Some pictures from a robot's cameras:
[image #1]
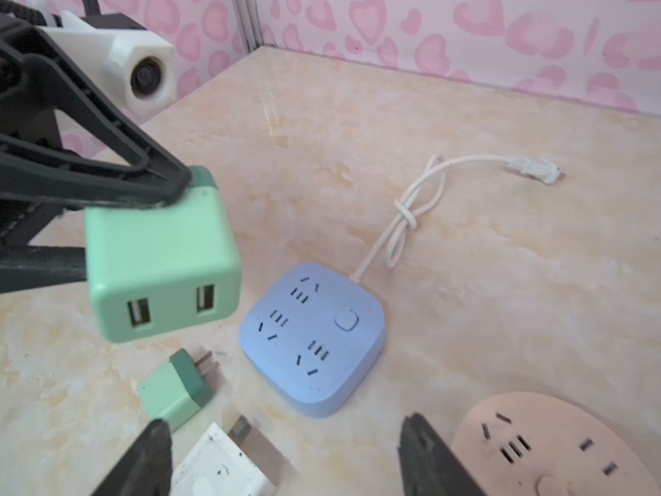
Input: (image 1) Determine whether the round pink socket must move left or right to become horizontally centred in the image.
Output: Left
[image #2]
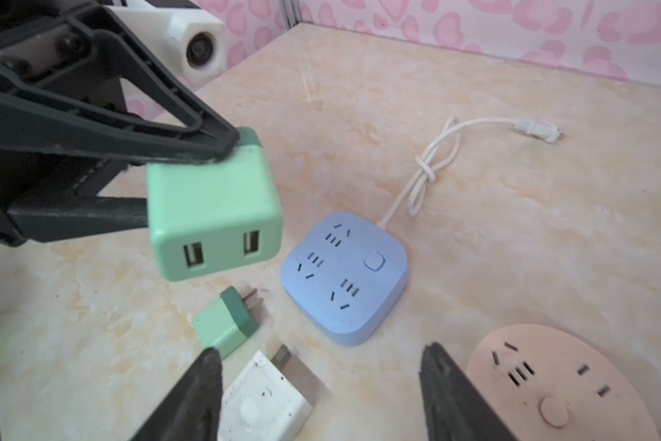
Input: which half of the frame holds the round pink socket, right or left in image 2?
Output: Right
